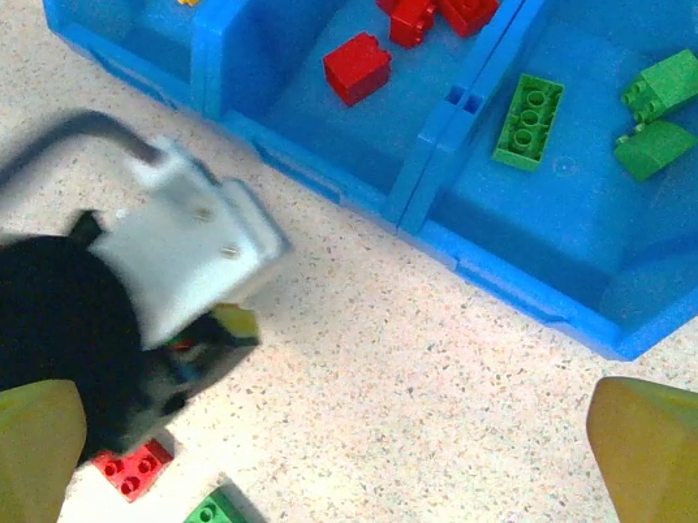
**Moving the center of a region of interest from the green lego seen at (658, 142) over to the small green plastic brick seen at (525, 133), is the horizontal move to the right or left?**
left

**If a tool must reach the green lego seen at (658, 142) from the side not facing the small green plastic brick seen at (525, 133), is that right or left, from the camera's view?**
right

